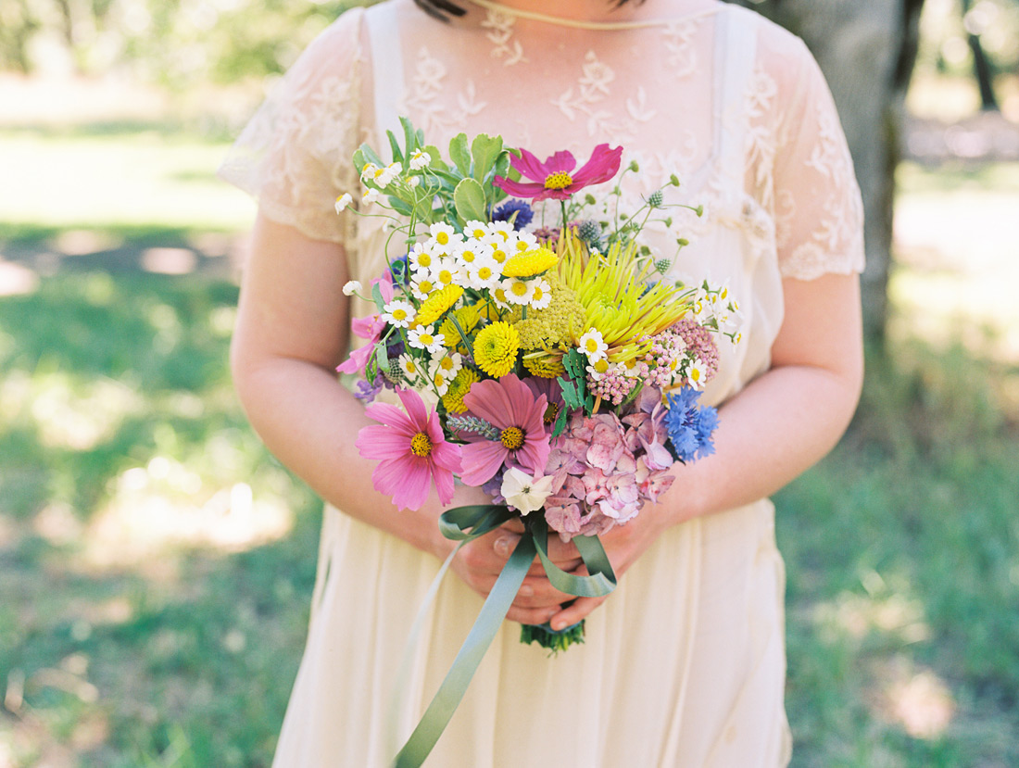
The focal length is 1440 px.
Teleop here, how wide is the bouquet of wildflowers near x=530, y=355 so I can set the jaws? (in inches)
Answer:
10
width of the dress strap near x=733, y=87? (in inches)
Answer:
1
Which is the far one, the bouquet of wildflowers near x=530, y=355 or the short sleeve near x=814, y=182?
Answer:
short sleeve
